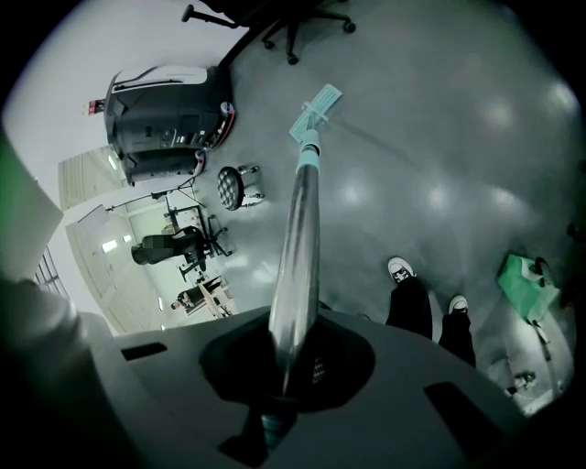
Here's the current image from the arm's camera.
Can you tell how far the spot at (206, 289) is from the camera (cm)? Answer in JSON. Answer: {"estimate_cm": 287.3}
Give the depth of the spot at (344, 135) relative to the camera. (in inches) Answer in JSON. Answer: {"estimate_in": 22.8}
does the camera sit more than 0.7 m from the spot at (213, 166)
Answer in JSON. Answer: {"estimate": true}
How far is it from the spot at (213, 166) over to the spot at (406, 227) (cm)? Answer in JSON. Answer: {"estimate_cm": 191.7}
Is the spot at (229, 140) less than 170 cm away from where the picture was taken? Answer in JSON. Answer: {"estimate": true}
